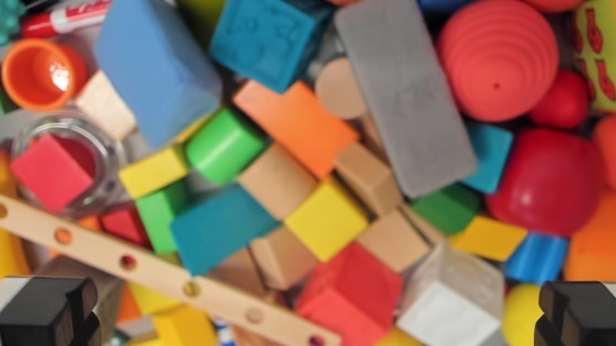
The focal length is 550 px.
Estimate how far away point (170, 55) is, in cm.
31.3
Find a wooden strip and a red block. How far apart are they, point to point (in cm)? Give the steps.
Wooden strip: pixel (124, 261), depth: about 41.5 cm
Red block: pixel (350, 295), depth: about 39.7 cm
Gap across the image: about 17.0 cm
Depth gap = 41.5 - 39.7 = 1.8 cm
Total distance = sqrt(gap across the image^2 + depth gap^2) = sqrt(17.0^2 + 1.8^2) = 17.1 cm
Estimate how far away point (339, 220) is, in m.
0.41
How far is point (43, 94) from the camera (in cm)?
41.0
